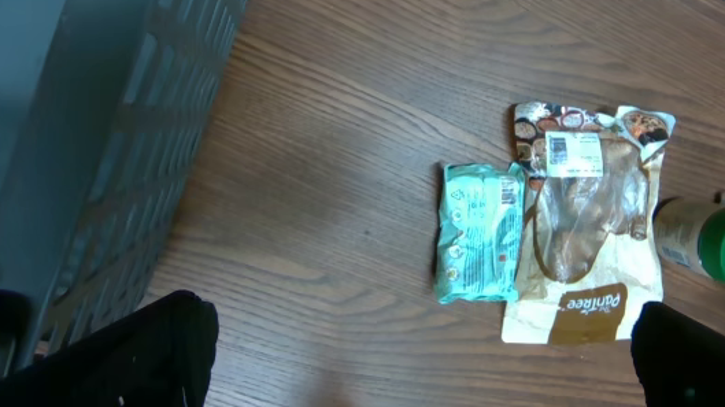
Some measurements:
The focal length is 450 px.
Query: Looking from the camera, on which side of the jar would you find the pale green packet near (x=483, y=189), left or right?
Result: left
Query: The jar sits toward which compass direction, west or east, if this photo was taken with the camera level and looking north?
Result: east
